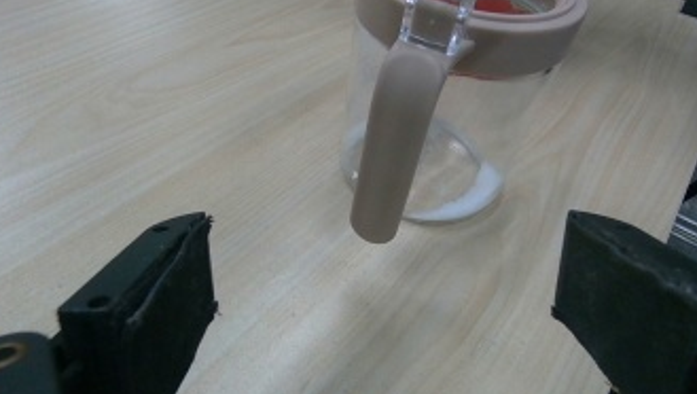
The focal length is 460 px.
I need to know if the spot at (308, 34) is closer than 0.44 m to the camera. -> Yes.
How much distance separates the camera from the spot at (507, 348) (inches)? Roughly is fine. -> 7 in.
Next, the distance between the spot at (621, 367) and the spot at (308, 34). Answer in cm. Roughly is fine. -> 28 cm.
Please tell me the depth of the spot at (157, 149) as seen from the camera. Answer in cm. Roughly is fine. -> 22 cm.
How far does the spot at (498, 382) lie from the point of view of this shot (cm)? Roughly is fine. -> 16 cm.
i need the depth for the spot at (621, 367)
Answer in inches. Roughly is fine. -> 3 in.
